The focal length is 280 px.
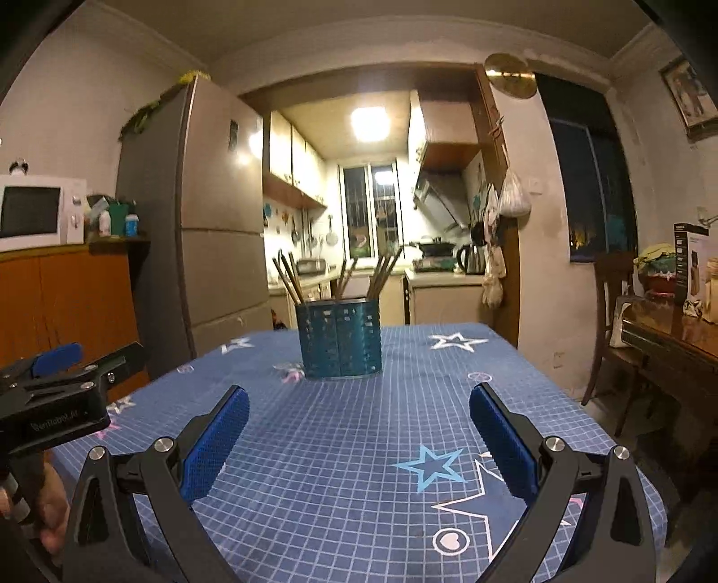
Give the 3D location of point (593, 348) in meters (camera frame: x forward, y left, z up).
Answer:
(1.254, -1.487, -0.269)

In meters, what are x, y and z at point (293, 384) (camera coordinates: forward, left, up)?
(0.474, 0.116, -0.141)

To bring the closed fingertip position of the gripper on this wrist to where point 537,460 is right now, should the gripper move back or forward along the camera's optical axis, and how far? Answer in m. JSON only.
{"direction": "back", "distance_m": 0.069}

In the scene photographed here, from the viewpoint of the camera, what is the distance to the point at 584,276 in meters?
1.208

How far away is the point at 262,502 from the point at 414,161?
2.705 metres

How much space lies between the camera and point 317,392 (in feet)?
1.423

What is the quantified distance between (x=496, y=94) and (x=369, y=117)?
4.739 feet

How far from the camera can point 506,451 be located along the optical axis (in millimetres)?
76

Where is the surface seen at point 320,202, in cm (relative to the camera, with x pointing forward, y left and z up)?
(311.6, 44.3, 123.1)

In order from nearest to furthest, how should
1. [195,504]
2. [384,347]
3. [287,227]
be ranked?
[195,504]
[384,347]
[287,227]

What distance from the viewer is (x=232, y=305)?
107.8cm

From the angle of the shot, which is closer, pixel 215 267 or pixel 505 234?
pixel 215 267

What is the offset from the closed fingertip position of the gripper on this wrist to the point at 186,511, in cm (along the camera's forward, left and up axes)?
(-8.7, 4.2, -1.3)

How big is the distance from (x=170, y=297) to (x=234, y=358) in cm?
48.2

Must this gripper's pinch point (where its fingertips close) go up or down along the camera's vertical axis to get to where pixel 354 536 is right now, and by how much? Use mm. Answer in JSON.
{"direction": "down", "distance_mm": 144}

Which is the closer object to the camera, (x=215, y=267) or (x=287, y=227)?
(x=215, y=267)

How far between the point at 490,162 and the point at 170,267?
1.680 m

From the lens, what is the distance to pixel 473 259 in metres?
1.684

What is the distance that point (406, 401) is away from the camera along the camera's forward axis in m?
0.385

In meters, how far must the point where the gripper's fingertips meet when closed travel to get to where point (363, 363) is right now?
0.360

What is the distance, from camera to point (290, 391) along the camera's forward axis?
17.54 inches

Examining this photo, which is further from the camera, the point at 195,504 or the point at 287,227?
the point at 287,227

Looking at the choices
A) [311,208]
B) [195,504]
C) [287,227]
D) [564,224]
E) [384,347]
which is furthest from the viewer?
[311,208]

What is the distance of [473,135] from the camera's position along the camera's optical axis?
1428 mm

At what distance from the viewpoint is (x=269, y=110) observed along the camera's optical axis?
5.035ft

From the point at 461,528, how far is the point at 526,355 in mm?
1461

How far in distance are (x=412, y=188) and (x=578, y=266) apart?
2045 millimetres
